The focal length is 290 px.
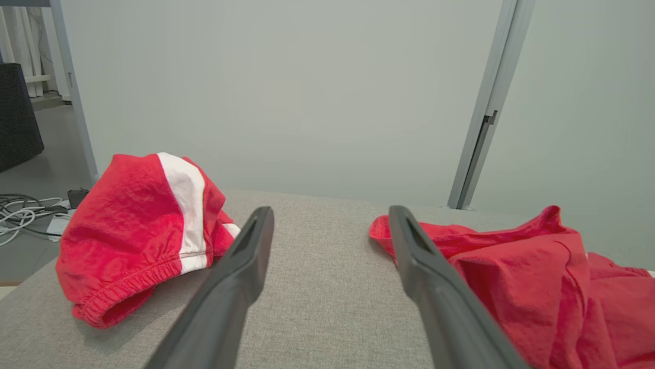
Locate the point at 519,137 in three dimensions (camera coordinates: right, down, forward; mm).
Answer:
(479, -116, 704)

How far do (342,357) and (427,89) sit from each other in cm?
60.2

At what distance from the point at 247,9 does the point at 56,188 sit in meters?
1.248

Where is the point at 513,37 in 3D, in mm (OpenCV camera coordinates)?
(415, -327, 618)

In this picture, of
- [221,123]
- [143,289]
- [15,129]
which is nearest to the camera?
[143,289]

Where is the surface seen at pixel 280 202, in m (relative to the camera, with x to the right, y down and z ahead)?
(-0.073, 0.029, 0.464)

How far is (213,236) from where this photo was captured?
30.0cm

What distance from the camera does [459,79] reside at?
654 mm

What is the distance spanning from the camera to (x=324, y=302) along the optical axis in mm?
274

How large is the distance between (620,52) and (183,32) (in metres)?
0.977

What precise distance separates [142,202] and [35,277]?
16.4cm

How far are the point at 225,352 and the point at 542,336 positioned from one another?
252 mm

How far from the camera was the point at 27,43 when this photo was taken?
181.4 cm

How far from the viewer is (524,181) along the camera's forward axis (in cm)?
74.9

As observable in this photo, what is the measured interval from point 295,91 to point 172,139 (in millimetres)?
323

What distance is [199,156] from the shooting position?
73.2 centimetres

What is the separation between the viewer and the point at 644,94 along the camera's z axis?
633mm

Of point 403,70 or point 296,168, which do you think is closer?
point 403,70

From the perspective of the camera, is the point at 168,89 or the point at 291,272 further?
the point at 168,89

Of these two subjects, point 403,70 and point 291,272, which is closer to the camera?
point 291,272

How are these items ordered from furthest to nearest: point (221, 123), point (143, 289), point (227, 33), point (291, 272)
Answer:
point (221, 123) > point (227, 33) > point (291, 272) > point (143, 289)

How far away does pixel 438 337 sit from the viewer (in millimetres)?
66

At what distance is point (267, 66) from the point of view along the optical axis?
64.6cm
